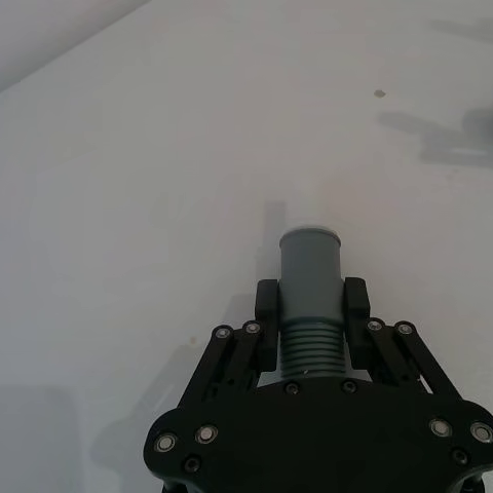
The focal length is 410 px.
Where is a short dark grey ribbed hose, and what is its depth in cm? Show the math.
Position in the image: (310, 348)
Edge pixels: (280, 304), (342, 301)
Size in pixels = sqrt((342 - 280)^2 + (304 - 301)^2) = 62 px
Physical size: about 2.3 cm
Depth = focal length * physical size / size in pixels = 410 * 2.3 / 62 = 15.2 cm
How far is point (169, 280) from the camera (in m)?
0.163
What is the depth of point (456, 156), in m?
0.196
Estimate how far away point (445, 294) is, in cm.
16.0
